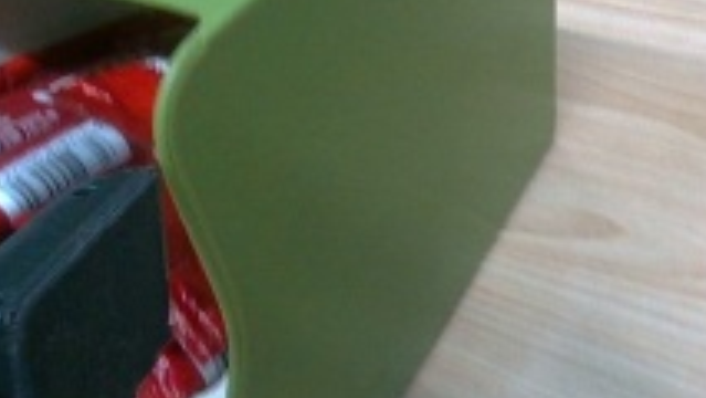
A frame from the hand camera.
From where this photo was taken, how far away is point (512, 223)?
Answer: 227 millimetres
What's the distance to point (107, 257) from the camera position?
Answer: 81 millimetres
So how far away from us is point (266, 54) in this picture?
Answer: 106 millimetres
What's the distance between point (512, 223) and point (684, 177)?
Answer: 58 millimetres
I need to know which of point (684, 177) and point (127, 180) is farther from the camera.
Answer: point (684, 177)
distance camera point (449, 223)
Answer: 186 millimetres
